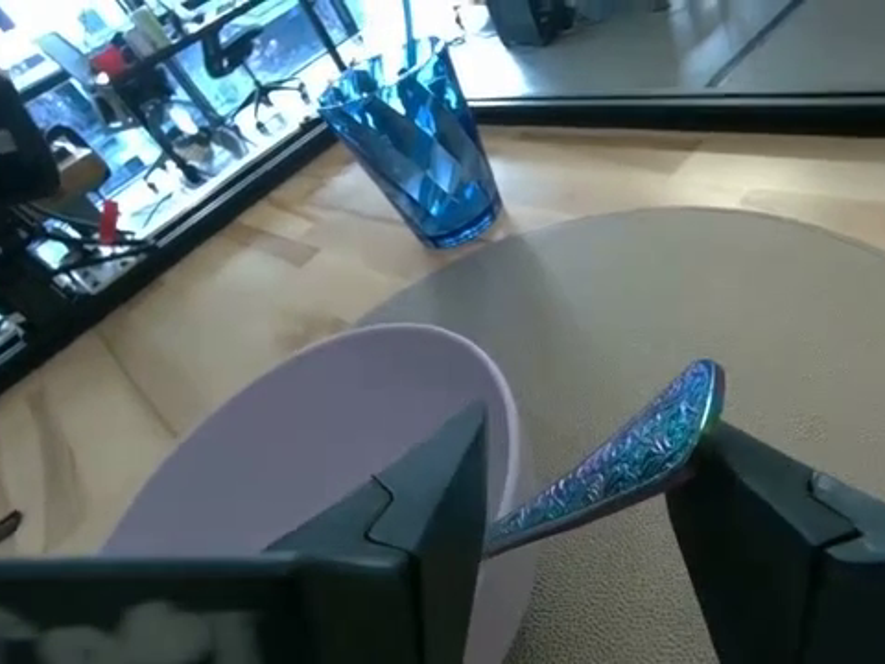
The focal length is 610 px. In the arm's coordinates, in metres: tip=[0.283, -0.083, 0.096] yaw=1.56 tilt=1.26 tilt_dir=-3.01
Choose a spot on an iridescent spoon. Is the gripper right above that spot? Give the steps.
Iridescent spoon: at (637, 467)
Where the gripper would land: (724, 655)
Gap right in the image: about 0.009 m (as if seen from straight overhead; perspective puts the point's pixel left of the landing spot)
Gap up in the image: about -0.018 m (as if seen from straight overhead; perspective puts the point's pixel above the landing spot)
Image right, in the arm's axes = (cos(yaw), sin(yaw)) = (cos(1.56), sin(1.56)) = (0.011, 1.000)
Image up, in the arm's axes = (-sin(yaw), cos(yaw)) = (-1.000, 0.011)
Move = gap right * image right + gap up * image up = 0.009 * (0.011, 1.000) + (-0.018) * (-1.000, 0.011) = (0.018, 0.009) m
New position = tip + move = (0.283, -0.083) + (0.018, 0.009) = (0.301, -0.074) m
Distance to move = sqrt(0.018^2 + 0.009^2) = 0.02012 m
Lined up (within 0.02 m)? 0.02012 >= 0.02, so no
